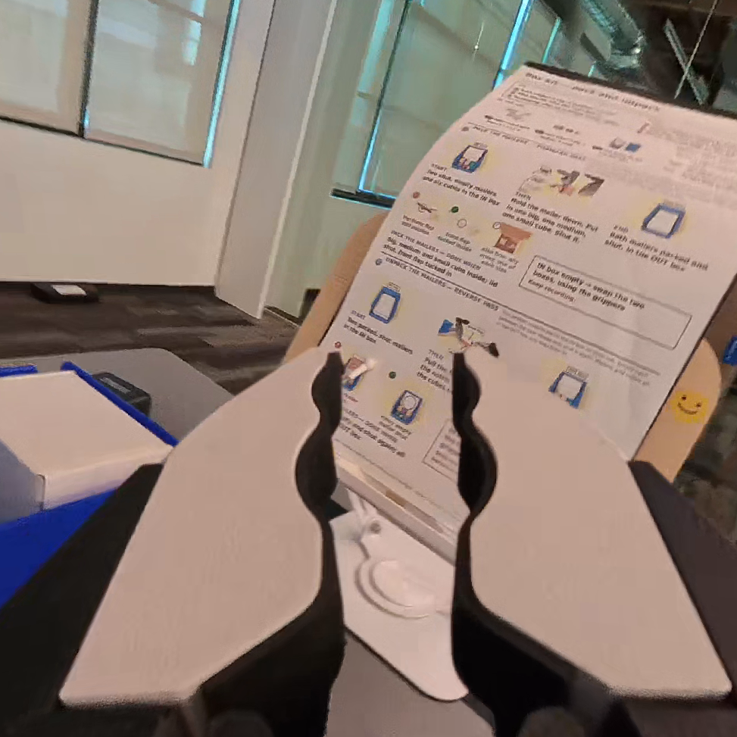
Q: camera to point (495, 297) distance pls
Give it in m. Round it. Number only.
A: 0.49
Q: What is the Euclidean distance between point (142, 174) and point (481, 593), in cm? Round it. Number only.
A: 359
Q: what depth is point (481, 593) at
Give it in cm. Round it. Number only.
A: 7
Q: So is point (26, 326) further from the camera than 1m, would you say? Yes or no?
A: yes
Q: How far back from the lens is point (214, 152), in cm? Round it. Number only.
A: 358
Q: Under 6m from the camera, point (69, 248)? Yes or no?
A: yes
